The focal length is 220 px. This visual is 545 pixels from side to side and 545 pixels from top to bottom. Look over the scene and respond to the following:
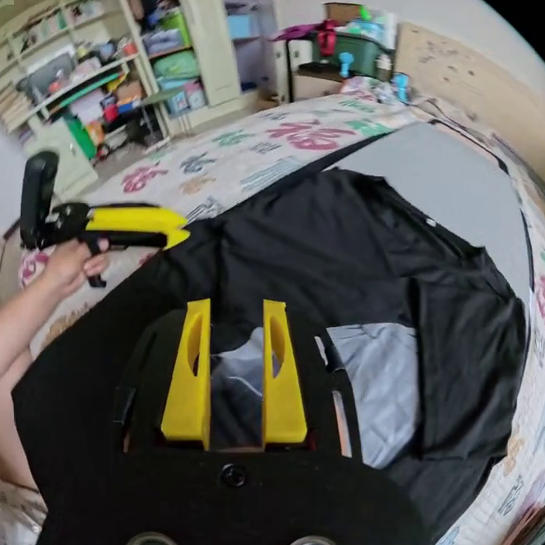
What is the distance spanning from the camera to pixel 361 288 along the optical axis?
10.55 inches

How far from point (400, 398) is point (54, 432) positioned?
0.456 metres

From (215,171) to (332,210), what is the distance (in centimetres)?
30.1

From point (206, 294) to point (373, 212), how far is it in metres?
0.297

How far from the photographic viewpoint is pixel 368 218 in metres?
0.340

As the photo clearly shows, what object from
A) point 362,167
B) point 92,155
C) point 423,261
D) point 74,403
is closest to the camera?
point 74,403

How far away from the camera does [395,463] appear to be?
0.157 meters

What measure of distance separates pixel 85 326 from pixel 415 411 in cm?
46.0

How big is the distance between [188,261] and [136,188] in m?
0.359

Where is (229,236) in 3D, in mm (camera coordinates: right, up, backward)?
(-59, 52, -307)

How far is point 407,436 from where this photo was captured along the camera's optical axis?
0.577 feet

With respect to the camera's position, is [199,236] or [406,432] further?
[199,236]

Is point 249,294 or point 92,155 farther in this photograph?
point 92,155

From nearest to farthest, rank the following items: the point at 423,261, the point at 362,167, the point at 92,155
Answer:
the point at 423,261
the point at 362,167
the point at 92,155

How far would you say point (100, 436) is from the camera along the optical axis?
157 millimetres

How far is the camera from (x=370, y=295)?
0.861 ft

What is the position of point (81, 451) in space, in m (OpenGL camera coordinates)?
(-0.230, -0.215, -0.140)

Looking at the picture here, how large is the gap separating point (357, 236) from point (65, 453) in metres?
0.514

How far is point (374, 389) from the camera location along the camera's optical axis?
0.210m

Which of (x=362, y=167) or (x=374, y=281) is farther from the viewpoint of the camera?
(x=362, y=167)

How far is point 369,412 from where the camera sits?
0.641 ft

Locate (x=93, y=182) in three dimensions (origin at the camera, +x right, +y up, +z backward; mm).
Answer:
(-1764, 1014, -1688)

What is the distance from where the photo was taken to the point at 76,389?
18.9 cm
